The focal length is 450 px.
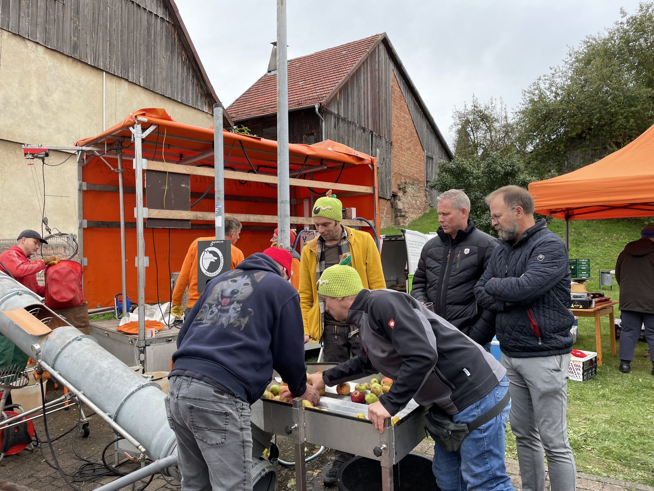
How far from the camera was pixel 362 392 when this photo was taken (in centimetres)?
254

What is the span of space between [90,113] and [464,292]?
10774 millimetres

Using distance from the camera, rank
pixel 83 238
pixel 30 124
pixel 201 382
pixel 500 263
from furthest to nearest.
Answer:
pixel 30 124 > pixel 83 238 > pixel 500 263 > pixel 201 382

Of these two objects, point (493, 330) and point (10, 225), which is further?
point (10, 225)

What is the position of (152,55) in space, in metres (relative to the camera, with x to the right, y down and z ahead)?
(-4.81, -5.22, 12.50)

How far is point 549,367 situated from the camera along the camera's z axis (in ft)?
8.33

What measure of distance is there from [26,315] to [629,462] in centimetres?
468

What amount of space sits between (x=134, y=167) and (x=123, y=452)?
2.84m

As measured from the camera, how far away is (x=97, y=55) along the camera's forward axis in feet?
36.4

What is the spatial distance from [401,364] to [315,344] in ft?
15.0

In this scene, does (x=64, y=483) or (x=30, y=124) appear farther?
(x=30, y=124)

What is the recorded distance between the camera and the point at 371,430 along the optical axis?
2.09 metres

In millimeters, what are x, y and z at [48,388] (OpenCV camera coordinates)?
(-3461, 1779, 5660)

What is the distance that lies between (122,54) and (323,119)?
23.5ft

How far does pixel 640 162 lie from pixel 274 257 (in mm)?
5600

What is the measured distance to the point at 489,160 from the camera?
18.9m

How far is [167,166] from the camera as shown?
5.14 metres

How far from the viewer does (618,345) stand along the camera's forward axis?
7.39m

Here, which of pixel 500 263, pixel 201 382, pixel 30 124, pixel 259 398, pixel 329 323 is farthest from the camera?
pixel 30 124

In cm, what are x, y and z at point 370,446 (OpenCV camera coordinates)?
(20, 93, 210)

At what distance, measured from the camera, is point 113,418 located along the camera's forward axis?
2773mm

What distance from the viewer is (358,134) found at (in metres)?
18.8

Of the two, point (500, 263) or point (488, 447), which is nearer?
point (488, 447)
